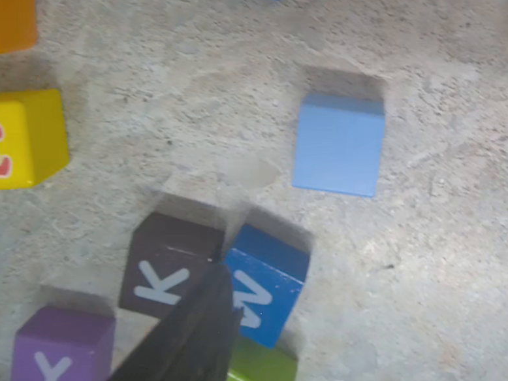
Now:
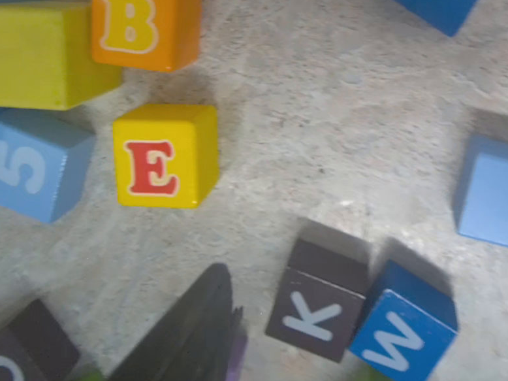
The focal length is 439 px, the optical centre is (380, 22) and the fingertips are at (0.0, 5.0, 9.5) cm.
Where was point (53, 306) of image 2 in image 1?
out of view
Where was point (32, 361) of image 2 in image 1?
out of view
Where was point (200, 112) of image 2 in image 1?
[36, 94]
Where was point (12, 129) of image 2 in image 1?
out of view
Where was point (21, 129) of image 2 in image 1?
out of view
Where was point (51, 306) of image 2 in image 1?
out of view
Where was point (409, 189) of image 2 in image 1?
[256, 151]
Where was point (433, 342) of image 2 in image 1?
[281, 295]
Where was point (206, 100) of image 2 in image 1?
[50, 84]
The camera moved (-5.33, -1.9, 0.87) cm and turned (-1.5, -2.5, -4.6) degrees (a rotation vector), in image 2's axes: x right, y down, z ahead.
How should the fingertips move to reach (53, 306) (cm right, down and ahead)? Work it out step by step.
Same point in image 1: out of view, so can't triangulate
Depth by eye ≈ 17.3 cm
Right of the camera ≈ -12.9 cm
Down from the camera ≈ 10.5 cm
Offset = (right, down, depth) - fingertips = (-12.9, 10.5, 17.3) - (0.0, 5.0, 9.5) = (-12.9, 5.5, 7.8) cm
Between the fingers? no
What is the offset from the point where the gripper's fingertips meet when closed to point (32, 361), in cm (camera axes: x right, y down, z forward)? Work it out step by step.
Same point in image 1: out of view, so can't triangulate
Depth by eye ≈ 16.1 cm
Right of the camera ≈ -12.8 cm
Down from the camera ≈ 11.6 cm
Offset = (right, down, depth) - fingertips = (-12.8, 11.6, 16.1) - (0.0, 5.0, 9.5) = (-12.8, 6.6, 6.6) cm
Between the fingers? no
